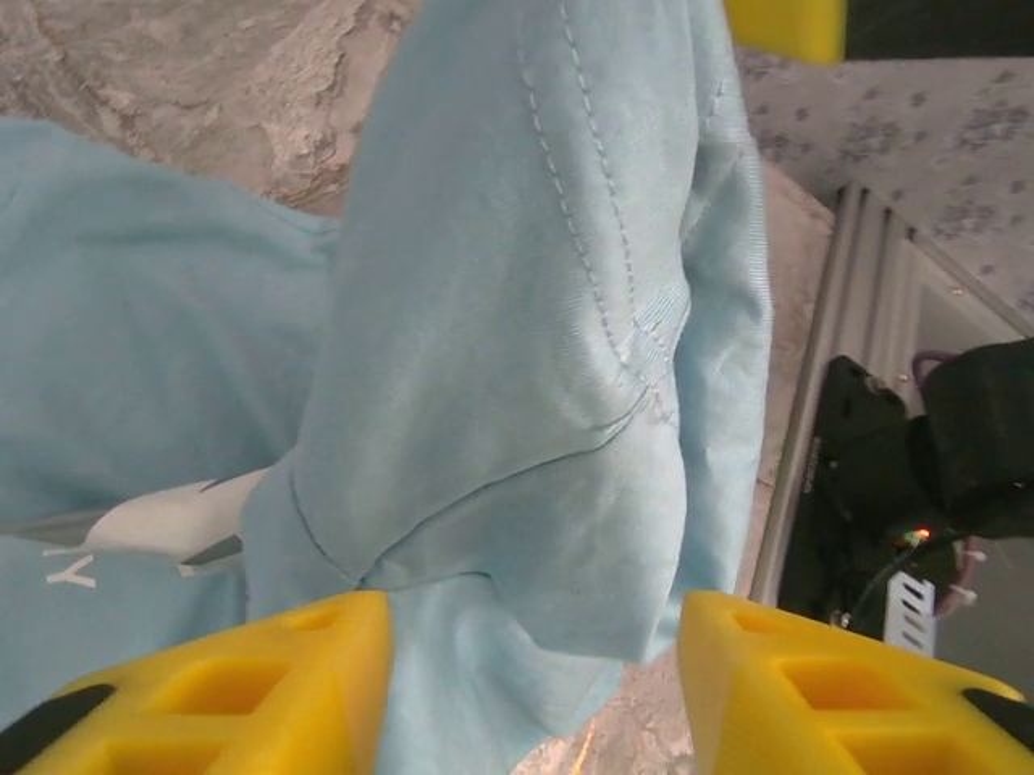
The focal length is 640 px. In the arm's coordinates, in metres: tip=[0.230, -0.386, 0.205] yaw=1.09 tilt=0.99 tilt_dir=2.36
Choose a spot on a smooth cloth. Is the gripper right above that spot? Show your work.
Smooth cloth: at (496, 375)
Going straight down, the gripper lands at: (340, 679)
Gap right in the picture ≈ -0.010 m (measured parallel to the ground, though from here the point appears right of the landing spot)
Gap up in the picture ≈ 0.036 m
Picture right, in the arm's axes = (cos(yaw), sin(yaw)) = (cos(1.09), sin(1.09)) = (0.462, 0.887)
Picture up, in the arm's axes = (-sin(yaw), cos(yaw)) = (-0.887, 0.462)
Move = gap right · picture right + gap up · picture up = -0.010 · (0.462, 0.887) + 0.036 · (-0.887, 0.462) = (-0.037, 0.008) m
Target = tip + move = (0.230, -0.386) + (-0.037, 0.008) = (0.193, -0.378) m
Distance to move = √((-0.037)² + 0.008²) = 0.038 m
Lined up (within 0.02 m)? 0.038 ≥ 0.02, so no
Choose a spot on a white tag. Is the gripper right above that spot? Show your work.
White tag: at (910, 628)
Going straight down, the gripper lands at: (340, 679)
Gap right in the picture ≈ 0.342 m
Gap up in the picture ≈ 0.036 m
Picture right, in the arm's axes = (cos(yaw), sin(yaw)) = (cos(1.09), sin(1.09)) = (0.462, 0.887)
Picture up, in the arm's axes = (-sin(yaw), cos(yaw)) = (-0.887, 0.462)
Move = gap right · picture right + gap up · picture up = 0.342 · (0.462, 0.887) + 0.036 · (-0.887, 0.462) = (0.126, 0.320) m
Target = tip + move = (0.230, -0.386) + (0.126, 0.320) = (0.356, -0.066) m
Distance to move = √(0.126² + 0.320²) = 0.344 m
Lined up (within 0.02 m)? 0.344 ≥ 0.02, so no
